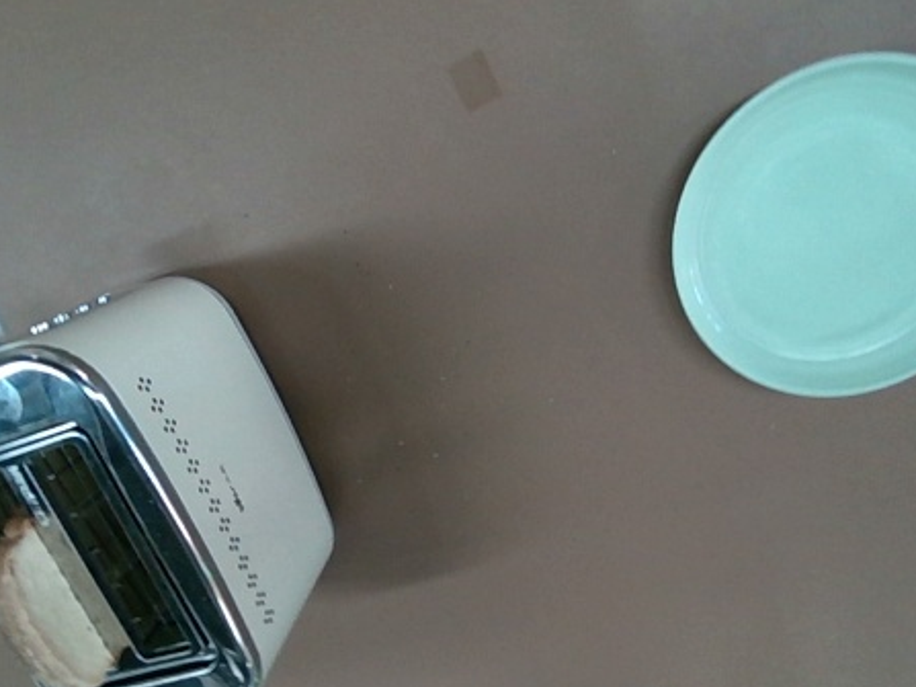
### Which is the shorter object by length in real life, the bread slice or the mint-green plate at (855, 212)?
the bread slice

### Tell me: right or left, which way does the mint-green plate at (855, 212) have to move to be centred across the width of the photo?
left

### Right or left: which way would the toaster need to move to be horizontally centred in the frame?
right

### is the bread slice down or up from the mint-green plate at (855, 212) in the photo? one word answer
down

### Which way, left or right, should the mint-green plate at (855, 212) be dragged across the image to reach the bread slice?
left

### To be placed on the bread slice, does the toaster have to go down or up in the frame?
down

